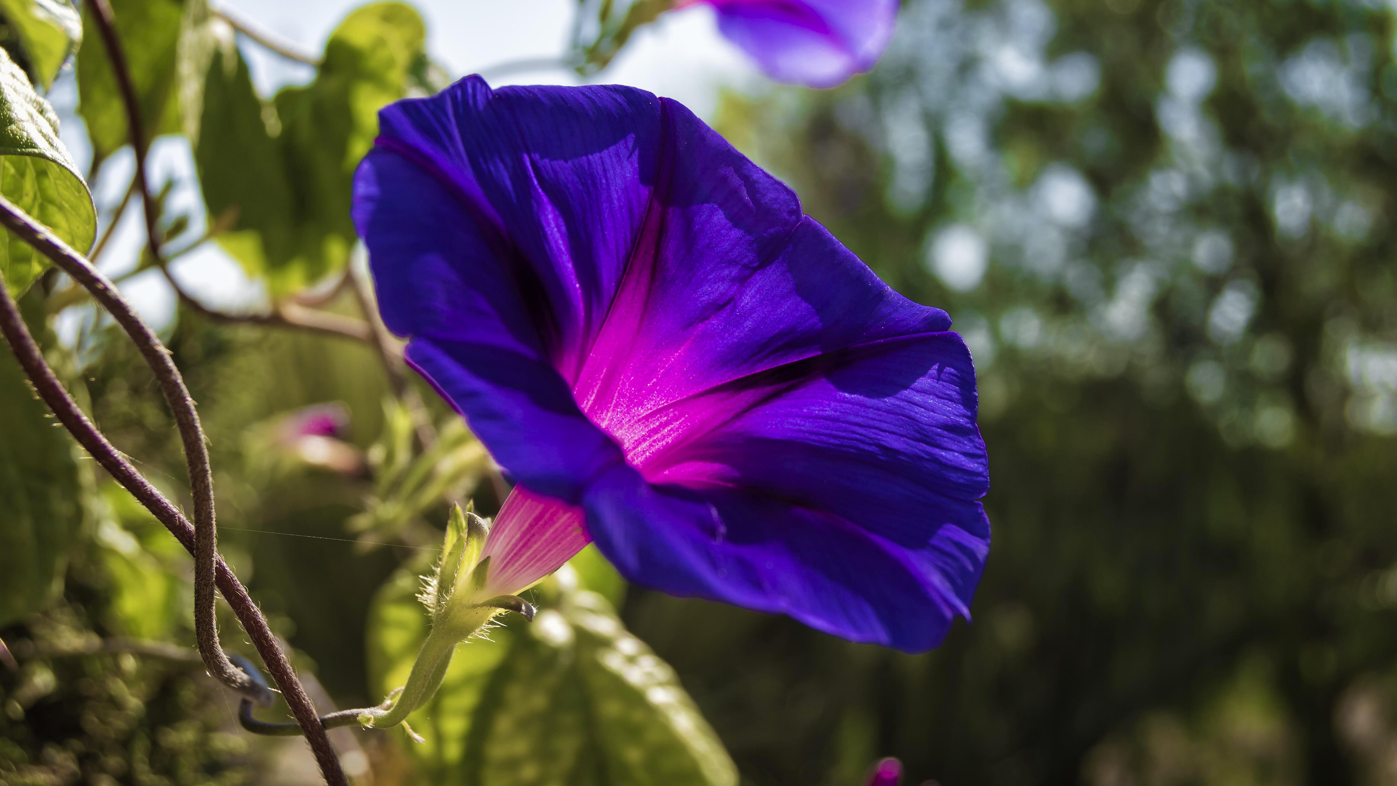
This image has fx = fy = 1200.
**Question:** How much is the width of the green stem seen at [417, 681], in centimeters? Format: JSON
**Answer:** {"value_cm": 0.3}

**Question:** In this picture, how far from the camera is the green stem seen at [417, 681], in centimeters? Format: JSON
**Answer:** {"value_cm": 12.0}

